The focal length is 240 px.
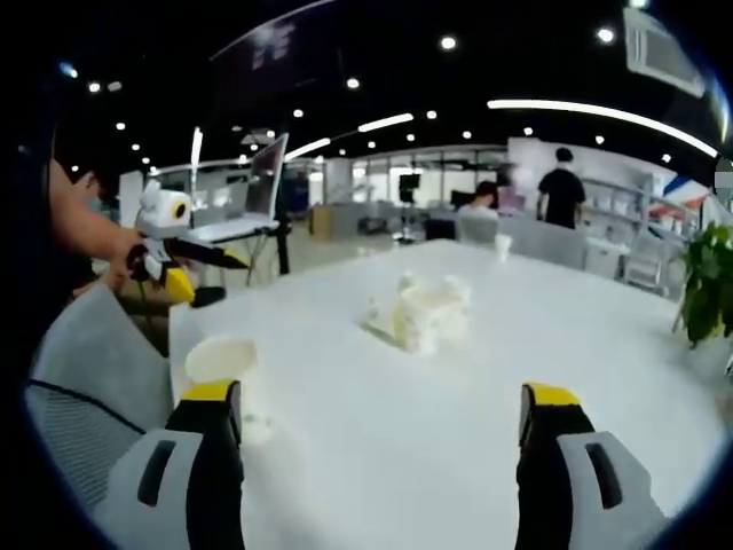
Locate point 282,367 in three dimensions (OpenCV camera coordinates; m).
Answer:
(-0.130, 0.120, 0.298)

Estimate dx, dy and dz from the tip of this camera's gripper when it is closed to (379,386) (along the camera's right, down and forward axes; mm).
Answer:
(-9, 75, 146)

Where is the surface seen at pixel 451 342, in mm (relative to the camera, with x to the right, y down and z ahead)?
(117, 99, 362)

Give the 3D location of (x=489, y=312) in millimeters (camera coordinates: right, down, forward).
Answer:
(229, 68, 457)

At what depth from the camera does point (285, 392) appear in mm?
252

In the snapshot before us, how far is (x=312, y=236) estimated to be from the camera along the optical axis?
559.1 centimetres

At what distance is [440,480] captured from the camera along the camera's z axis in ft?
0.490

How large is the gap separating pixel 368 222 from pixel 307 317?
5.534 metres

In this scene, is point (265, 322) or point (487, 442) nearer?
point (487, 442)

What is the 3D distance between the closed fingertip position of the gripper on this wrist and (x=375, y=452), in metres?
0.120

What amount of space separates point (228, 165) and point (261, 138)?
1.283 metres

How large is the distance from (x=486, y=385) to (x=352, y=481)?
19.8 cm

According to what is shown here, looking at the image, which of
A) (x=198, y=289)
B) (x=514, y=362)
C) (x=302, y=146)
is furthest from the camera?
(x=302, y=146)

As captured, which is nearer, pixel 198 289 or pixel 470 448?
pixel 470 448

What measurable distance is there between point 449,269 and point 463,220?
5.454ft

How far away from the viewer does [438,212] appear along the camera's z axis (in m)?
4.818

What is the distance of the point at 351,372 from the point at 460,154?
6.097m

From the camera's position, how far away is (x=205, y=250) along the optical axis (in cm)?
31.1

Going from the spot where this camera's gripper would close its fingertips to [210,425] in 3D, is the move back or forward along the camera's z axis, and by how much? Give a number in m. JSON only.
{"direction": "back", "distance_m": 0.069}

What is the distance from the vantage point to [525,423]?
2.88 inches

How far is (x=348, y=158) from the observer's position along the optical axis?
5.499 m

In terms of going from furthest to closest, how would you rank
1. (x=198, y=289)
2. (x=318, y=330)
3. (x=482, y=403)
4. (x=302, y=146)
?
(x=302, y=146)
(x=198, y=289)
(x=318, y=330)
(x=482, y=403)

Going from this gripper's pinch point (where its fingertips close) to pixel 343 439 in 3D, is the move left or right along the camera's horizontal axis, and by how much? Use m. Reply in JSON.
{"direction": "left", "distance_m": 0.045}

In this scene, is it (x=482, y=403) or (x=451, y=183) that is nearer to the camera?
(x=482, y=403)

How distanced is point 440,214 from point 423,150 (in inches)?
77.73

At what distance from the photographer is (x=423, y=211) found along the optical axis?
18.376 feet

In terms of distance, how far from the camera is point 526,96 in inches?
88.33
